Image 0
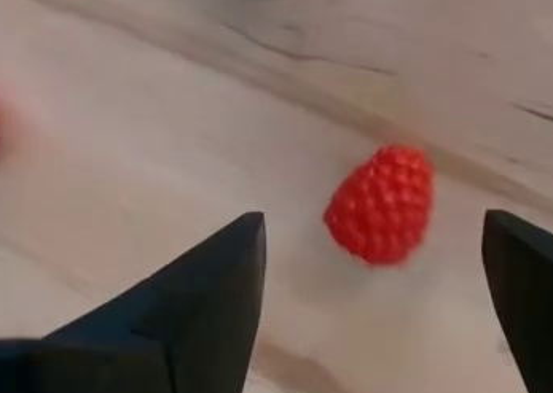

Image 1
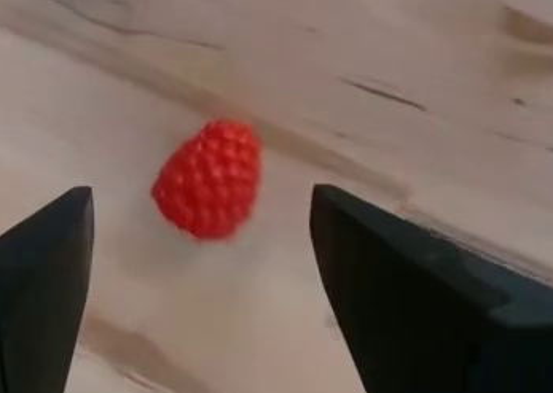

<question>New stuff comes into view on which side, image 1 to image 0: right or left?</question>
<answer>left</answer>
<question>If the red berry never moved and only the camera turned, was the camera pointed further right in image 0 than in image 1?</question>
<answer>no</answer>
